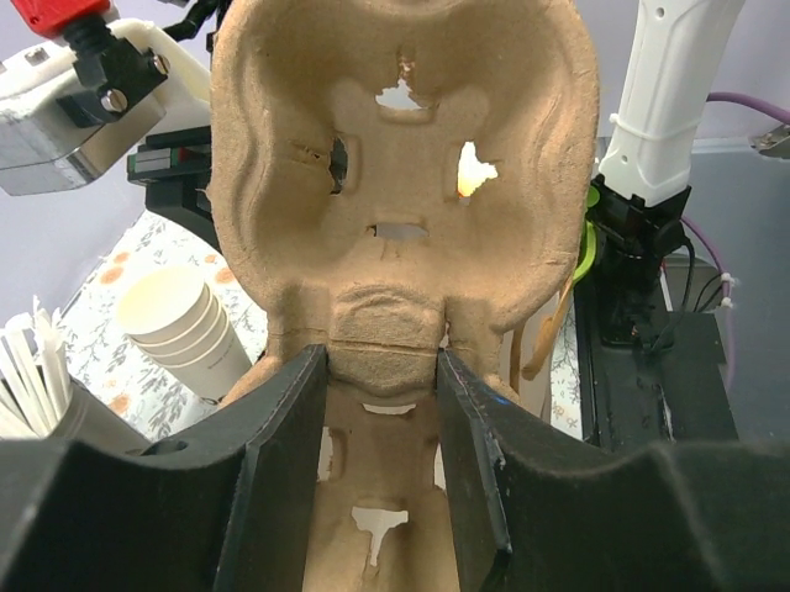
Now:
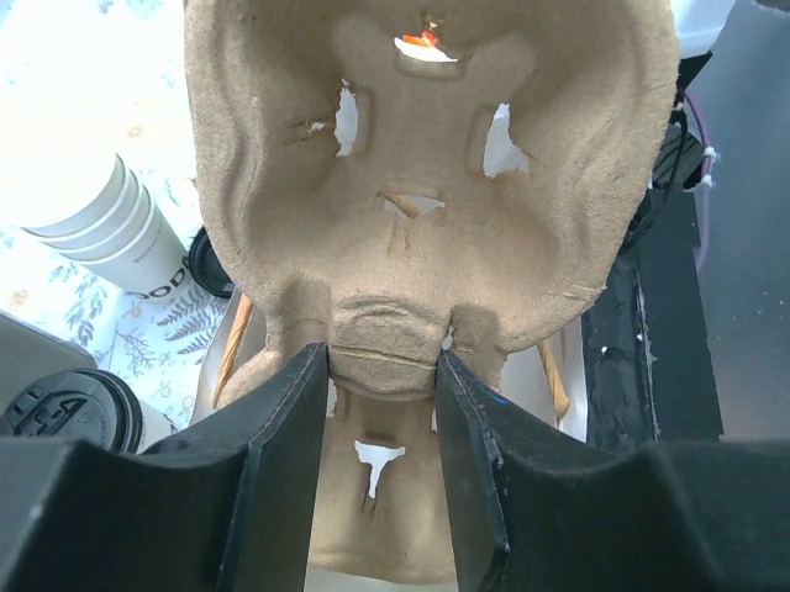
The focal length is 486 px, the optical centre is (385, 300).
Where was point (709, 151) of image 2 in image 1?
[726, 276]
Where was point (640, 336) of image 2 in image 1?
hidden
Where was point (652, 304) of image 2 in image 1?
[678, 418]
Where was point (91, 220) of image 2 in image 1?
[180, 330]
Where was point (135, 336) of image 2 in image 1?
hidden
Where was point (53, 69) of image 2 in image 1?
[176, 233]
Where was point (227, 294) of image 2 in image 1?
hidden
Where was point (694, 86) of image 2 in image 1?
[706, 224]
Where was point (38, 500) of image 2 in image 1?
on the gripper
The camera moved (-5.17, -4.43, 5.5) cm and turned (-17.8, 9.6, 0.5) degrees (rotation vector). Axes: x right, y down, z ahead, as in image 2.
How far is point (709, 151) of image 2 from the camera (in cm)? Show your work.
Match in image 1: (726, 276)
Lens distortion: small
Corrected for the turn = (726, 276) rotated by (17.8, -9.6, -0.5) degrees = (632, 125)
Disparity in x = 632 − 709 = -77 px
Pixels from centre = 632 − 385 = 247 px
Depth = (focal length × move right − pixels from centre × move ahead) ÷ disparity = (486 × (-5.17) − 247 × 5.5) ÷ (-77) = (-2512.62 − 1358.5) ÷ (-77) = -3871.12 ÷ (-77) = 50.3 cm
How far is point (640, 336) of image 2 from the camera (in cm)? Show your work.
Match in image 1: hidden, so can't triangulate
Estimated depth ≈ 43.5 cm
